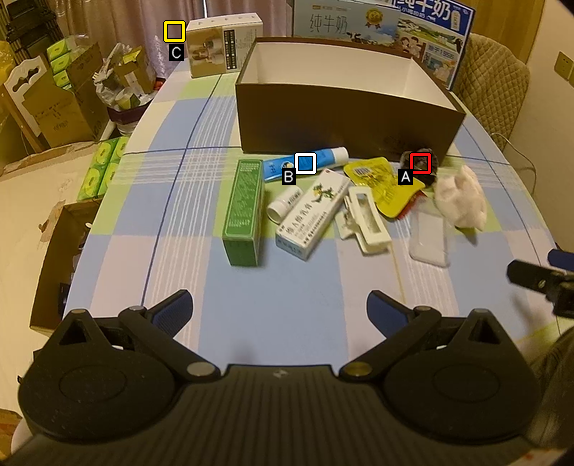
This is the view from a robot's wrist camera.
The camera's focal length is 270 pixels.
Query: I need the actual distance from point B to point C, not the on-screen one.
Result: 1.503 m
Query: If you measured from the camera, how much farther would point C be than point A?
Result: 0.834 m
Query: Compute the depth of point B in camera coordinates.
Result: 0.380 m
